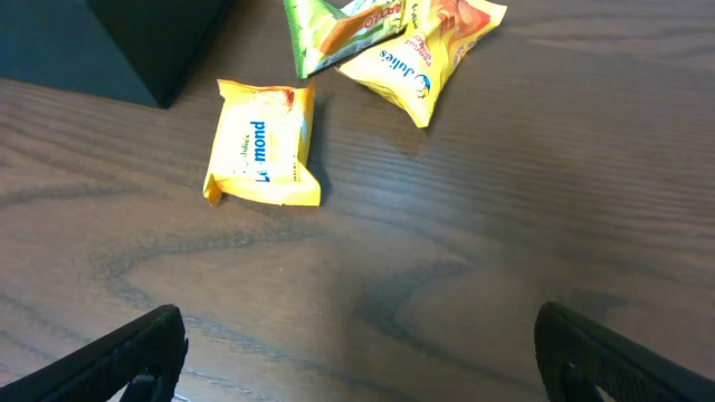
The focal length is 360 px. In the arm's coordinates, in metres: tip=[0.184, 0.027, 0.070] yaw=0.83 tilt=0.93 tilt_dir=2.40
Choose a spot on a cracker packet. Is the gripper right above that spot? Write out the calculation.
Cracker packet: pixel (333, 32)
Going straight down, the gripper lands at: (354, 360)
Offset right in the image ≈ -0.014 m
Offset up in the image ≈ 0.187 m
Image right, in the arm's axes = (cos(yaw), sin(yaw)) = (cos(0.83), sin(0.83)) = (0.675, 0.738)
Image up, in the arm's axes = (-sin(yaw), cos(yaw)) = (-0.738, 0.675)
Move = offset right * image right + offset up * image up = -0.014 * (0.675, 0.738) + 0.187 * (-0.738, 0.675) = (-0.147, 0.116) m
Goal = tip + move = (0.184, 0.027) + (-0.147, 0.116) = (0.037, 0.143) m
Length of the move = sqrt((-0.147)^2 + 0.116^2) = 0.187 m
Lined up (within 0.02 m)? 0.187 >= 0.02, so no
